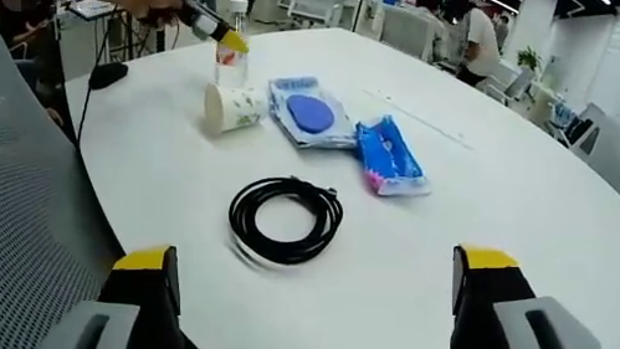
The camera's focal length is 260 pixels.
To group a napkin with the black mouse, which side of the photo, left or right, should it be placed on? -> Left
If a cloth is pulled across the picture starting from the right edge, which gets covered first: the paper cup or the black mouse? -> The paper cup
